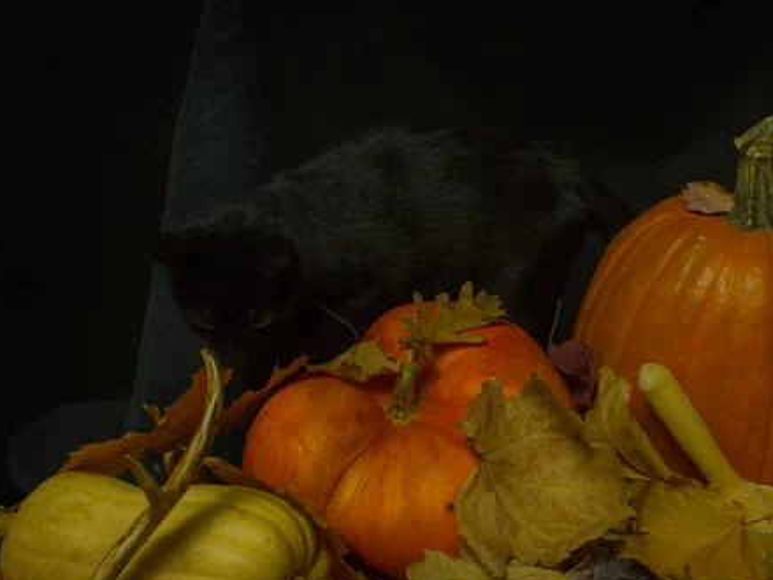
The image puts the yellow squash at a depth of one hundred eleven centimetres.
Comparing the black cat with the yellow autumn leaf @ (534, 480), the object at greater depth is the black cat.
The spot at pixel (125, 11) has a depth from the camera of one hundred forty-three centimetres.
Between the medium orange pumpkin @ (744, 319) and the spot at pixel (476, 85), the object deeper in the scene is the spot at pixel (476, 85).
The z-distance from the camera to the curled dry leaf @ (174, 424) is one hundred twenty-seven centimetres.
